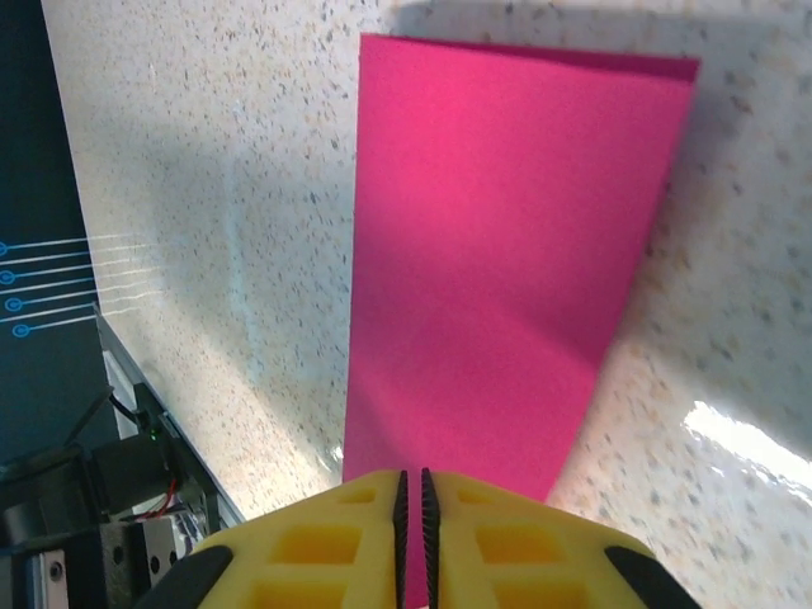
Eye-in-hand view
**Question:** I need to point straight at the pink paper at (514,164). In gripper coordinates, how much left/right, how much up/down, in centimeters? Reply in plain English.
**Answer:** To line the gripper up with the pink paper at (514,164) in its own frame, it should move 2.4 centimeters to the right and 5.0 centimeters up.

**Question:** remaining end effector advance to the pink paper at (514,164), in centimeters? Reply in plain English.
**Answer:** The gripper's remaining advance to be level with the pink paper at (514,164) is 5.6 centimeters.

